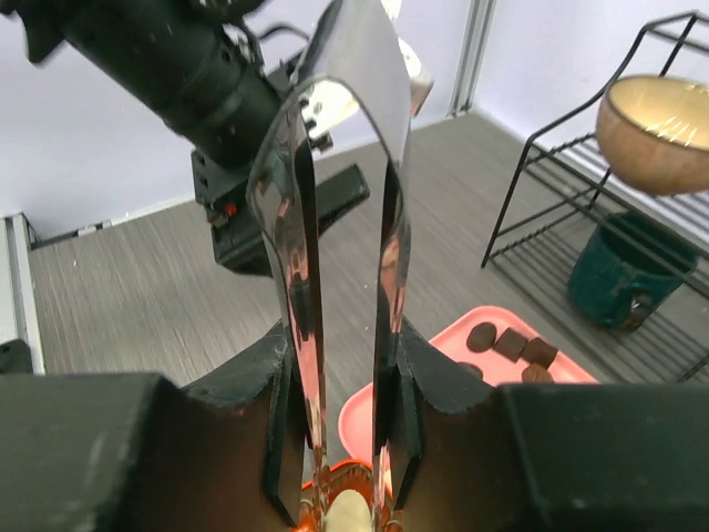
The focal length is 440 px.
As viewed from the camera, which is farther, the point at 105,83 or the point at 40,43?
the point at 105,83

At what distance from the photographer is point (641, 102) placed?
38.6 centimetres

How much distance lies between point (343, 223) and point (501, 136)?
33.6cm

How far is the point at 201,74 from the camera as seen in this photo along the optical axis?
20.0 cm

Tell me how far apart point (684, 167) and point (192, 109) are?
0.346 metres

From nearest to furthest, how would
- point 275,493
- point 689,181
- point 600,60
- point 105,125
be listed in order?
1. point 275,493
2. point 689,181
3. point 105,125
4. point 600,60

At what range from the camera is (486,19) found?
70.2 centimetres

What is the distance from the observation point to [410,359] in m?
0.096

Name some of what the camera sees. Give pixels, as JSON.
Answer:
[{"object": "cream-white chocolate", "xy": [350, 517]}]

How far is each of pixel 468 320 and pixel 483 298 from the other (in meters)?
0.044

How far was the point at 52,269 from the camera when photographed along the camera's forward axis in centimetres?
48.7

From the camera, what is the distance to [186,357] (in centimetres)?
41.7

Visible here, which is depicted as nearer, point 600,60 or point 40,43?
point 40,43

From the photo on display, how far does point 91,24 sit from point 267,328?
0.315m

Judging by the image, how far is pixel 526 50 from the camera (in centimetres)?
67.5

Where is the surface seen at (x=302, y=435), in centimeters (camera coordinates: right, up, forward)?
(-1.3, -4.2, 10.8)

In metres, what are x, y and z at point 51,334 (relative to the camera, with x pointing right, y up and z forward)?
(-0.305, -0.069, 0.429)

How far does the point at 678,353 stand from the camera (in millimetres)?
429
